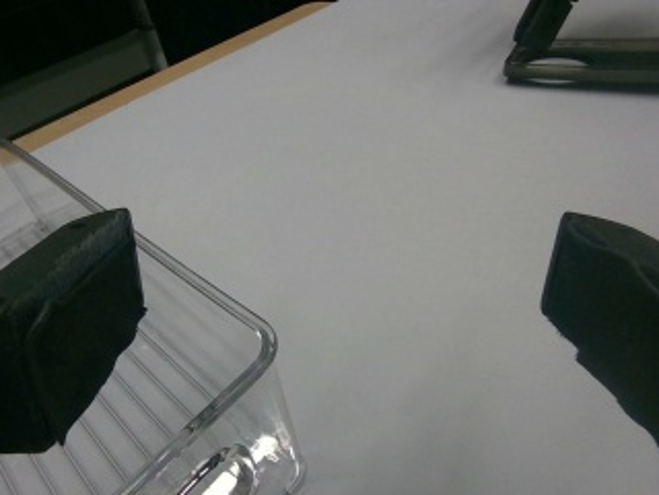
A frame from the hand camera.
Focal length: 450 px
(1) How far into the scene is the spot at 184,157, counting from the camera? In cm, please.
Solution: 34
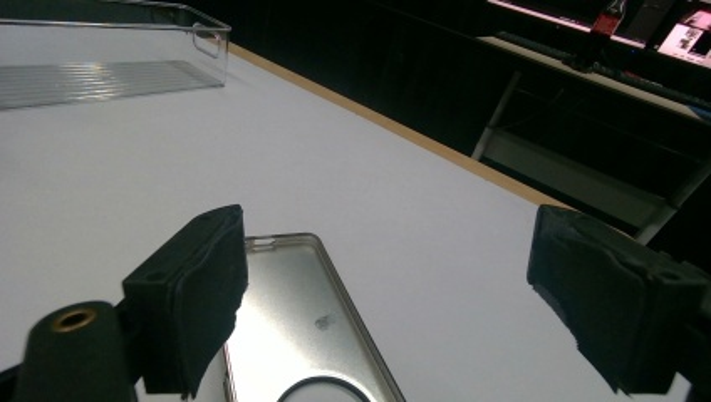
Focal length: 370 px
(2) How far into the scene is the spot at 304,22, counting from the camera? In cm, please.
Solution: 156
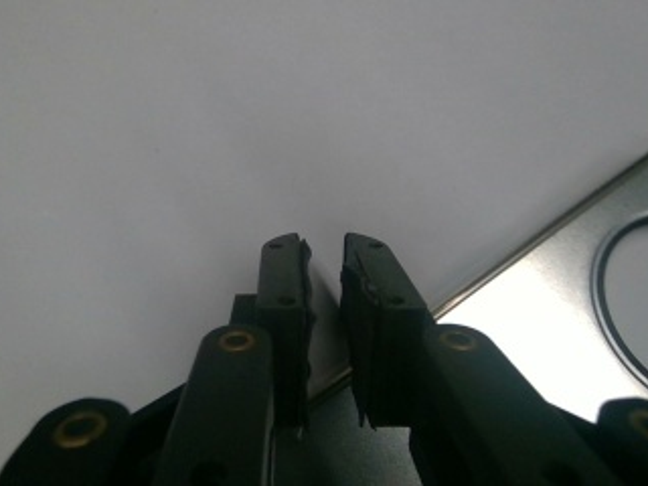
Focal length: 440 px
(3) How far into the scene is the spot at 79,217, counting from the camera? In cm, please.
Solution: 15
